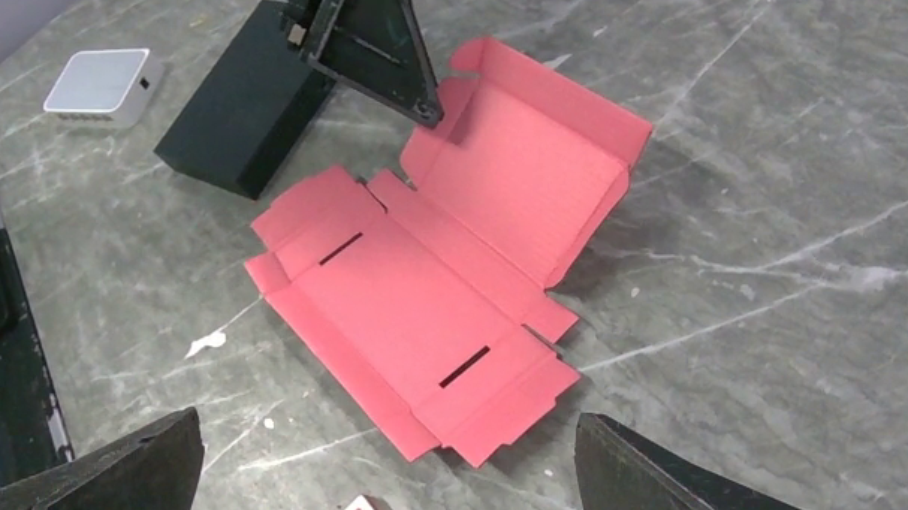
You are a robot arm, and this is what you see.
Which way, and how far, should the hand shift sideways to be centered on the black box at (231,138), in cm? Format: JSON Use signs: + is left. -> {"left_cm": 12.9}
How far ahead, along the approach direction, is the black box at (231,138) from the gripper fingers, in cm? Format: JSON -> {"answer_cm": 34.3}
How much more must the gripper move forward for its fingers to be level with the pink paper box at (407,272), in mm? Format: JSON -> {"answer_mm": 210}
